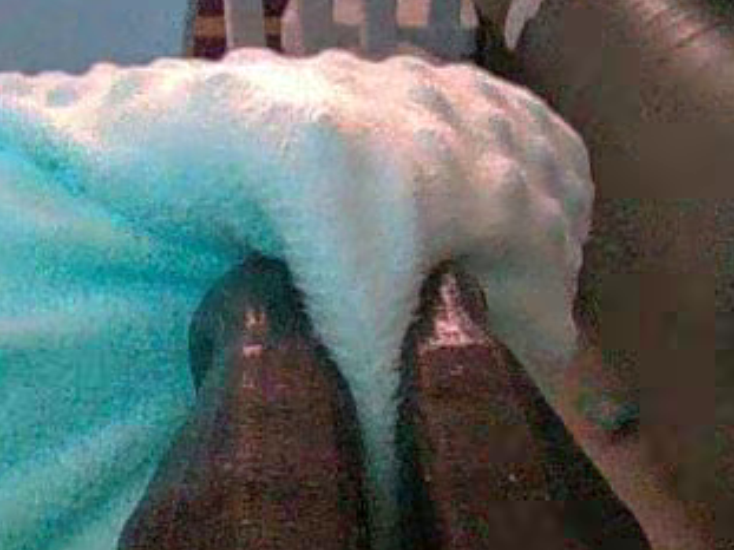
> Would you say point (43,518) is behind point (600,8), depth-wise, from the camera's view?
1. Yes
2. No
2
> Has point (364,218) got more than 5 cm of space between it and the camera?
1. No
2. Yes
2
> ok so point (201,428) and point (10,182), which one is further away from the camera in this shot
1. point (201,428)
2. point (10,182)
2
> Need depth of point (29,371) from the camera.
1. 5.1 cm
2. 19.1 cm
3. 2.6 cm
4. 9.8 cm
4
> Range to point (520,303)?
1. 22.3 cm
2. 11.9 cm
2
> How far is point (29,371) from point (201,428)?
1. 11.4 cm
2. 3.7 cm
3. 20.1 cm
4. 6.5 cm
2
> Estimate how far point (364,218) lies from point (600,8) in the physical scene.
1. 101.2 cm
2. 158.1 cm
1
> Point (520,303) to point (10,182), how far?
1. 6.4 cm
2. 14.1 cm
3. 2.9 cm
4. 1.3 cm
1
